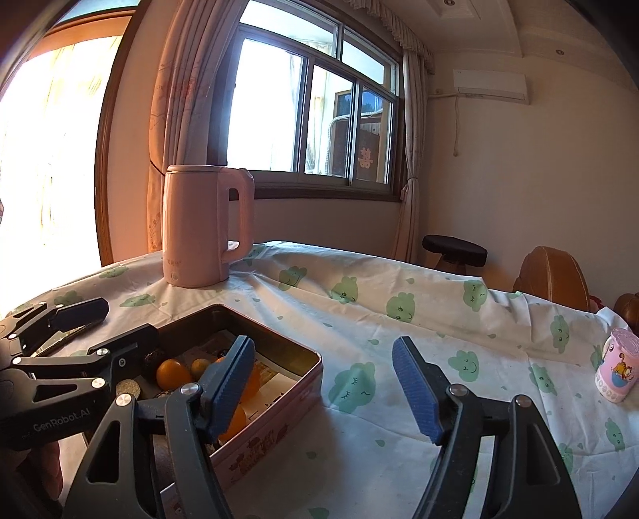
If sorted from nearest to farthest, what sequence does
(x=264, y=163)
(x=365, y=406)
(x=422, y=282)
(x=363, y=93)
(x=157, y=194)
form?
(x=365, y=406) → (x=422, y=282) → (x=157, y=194) → (x=264, y=163) → (x=363, y=93)

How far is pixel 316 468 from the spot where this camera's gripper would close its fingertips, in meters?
0.104

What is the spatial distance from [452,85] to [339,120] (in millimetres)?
1482

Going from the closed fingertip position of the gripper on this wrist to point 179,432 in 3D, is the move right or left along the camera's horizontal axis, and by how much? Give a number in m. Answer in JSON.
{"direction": "left", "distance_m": 0.043}

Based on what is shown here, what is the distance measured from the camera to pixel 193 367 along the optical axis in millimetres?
193

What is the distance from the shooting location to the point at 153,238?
2.729 ft

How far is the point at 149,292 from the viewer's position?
0.353 m

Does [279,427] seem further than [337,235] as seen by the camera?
No

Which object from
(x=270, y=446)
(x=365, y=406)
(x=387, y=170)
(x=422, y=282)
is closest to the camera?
(x=270, y=446)

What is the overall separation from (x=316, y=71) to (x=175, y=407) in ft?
6.175

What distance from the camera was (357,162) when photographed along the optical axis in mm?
1747

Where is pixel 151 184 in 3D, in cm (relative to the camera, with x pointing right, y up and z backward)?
(-69.6, 36.8, -76.9)

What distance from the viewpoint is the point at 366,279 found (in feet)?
1.271

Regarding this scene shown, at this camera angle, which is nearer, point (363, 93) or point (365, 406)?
point (365, 406)

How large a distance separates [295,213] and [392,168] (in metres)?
1.229

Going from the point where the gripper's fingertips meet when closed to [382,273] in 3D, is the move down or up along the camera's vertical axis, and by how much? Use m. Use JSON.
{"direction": "up", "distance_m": 0.040}

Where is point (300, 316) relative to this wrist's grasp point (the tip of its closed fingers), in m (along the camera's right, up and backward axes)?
(-0.030, -0.019, -0.199)

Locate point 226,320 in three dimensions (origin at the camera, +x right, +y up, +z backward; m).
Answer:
(-0.112, -0.053, -0.268)

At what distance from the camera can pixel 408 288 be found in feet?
1.188

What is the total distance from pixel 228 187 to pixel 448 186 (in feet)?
7.806

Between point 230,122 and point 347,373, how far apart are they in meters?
1.298

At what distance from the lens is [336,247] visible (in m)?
1.782

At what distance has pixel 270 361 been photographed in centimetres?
24.4

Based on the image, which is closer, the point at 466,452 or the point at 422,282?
the point at 466,452

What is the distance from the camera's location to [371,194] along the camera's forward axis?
1896 millimetres

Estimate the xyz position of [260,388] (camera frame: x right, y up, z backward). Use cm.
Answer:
(-5.9, -10.7, -21.0)

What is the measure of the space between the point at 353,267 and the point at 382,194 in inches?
71.66
